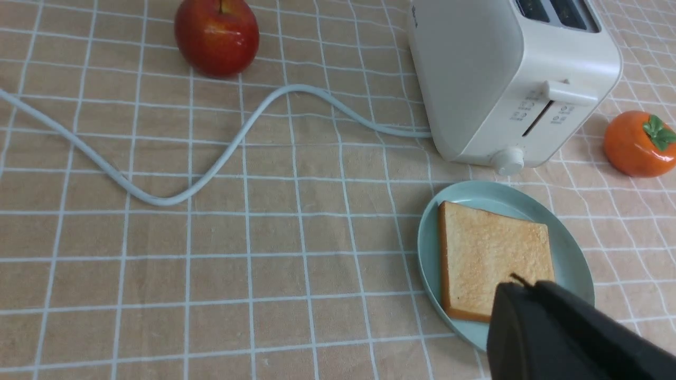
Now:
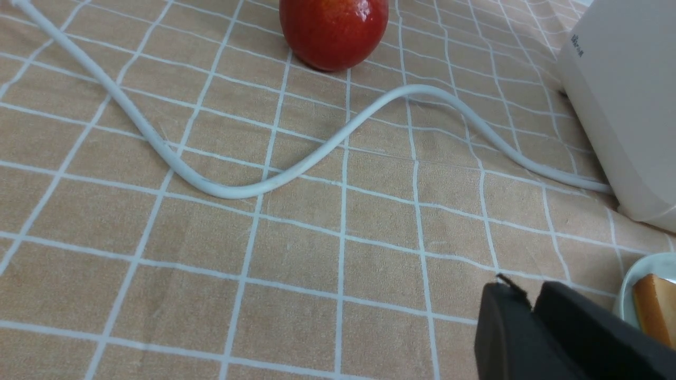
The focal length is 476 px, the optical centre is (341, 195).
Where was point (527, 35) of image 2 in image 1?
out of view
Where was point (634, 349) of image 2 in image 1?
on the gripper
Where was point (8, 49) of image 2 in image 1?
out of view
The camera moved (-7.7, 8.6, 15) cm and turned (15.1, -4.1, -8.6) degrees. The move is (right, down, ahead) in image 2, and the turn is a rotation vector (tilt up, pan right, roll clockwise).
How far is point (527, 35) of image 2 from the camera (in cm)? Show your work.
Match in image 1: out of view, so can't triangulate
Depth ≈ 54.3 cm
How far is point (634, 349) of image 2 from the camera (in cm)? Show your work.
Match in image 1: it moves with the camera, so can't triangulate
Depth ≈ 8.8 cm
